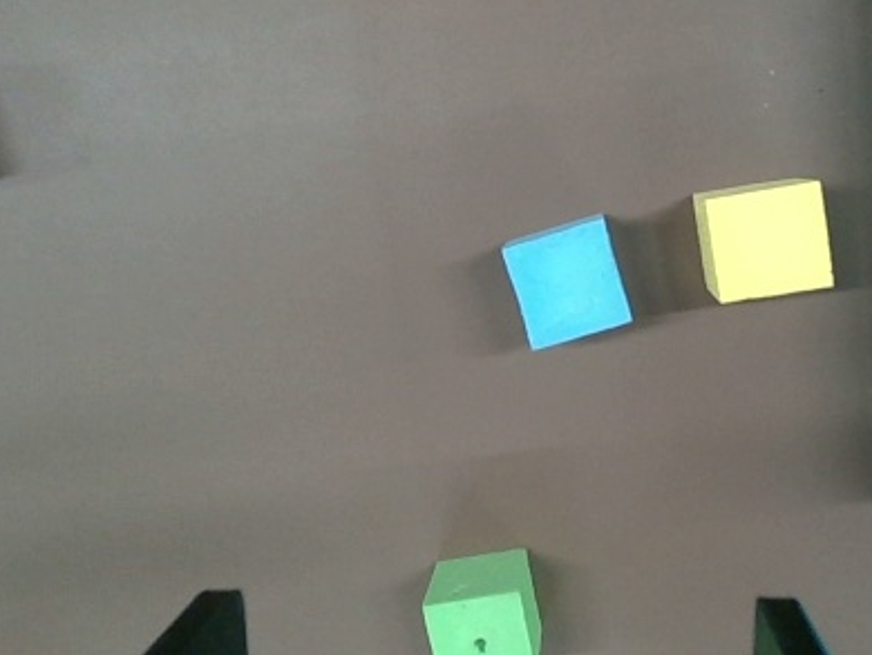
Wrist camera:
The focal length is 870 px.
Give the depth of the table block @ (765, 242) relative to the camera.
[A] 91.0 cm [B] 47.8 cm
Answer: [B]
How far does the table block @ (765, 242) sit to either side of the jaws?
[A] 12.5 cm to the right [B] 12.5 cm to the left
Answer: [A]
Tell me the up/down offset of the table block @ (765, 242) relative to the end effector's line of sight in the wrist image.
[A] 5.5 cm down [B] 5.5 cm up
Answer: [B]
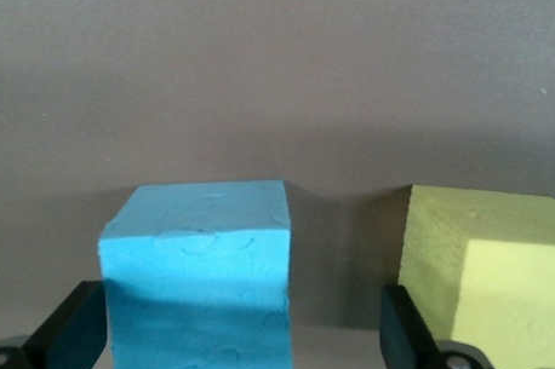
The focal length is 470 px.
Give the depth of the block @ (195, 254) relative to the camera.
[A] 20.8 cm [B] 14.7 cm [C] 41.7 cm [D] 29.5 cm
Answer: [B]
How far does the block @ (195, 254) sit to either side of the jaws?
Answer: 1.5 cm to the left
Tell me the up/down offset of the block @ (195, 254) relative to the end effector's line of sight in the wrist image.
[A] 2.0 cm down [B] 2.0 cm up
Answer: [B]
